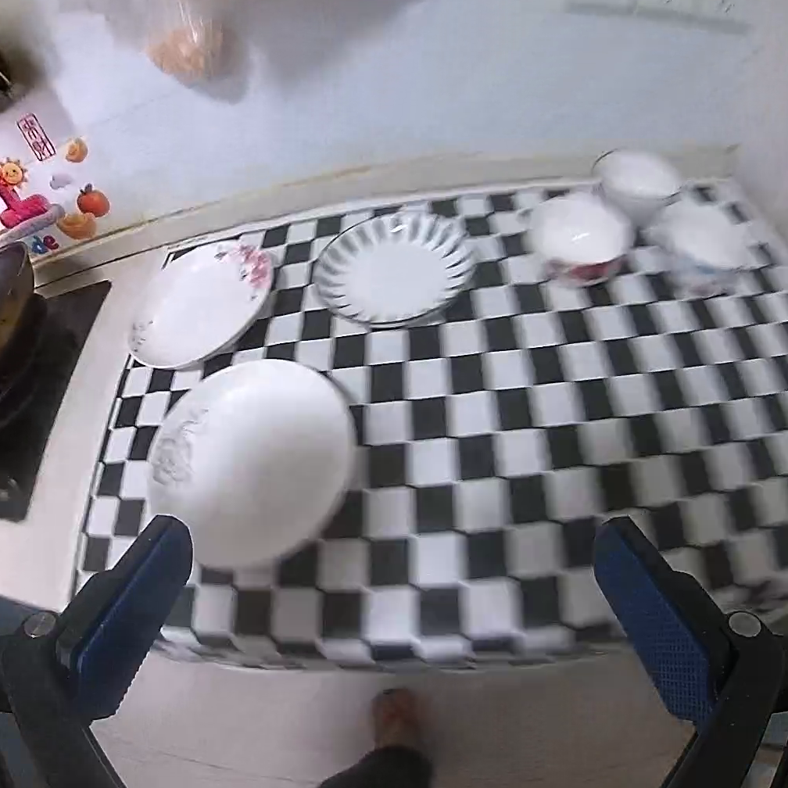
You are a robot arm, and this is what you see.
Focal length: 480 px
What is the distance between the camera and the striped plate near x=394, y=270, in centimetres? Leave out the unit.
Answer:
54.5
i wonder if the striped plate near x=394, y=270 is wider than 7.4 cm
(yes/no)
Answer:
Yes.
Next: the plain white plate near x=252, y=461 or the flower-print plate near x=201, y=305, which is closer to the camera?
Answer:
plain white plate
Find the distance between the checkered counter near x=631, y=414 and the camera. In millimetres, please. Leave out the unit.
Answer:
398
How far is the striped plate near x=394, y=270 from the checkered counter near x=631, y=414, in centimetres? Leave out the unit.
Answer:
30.4
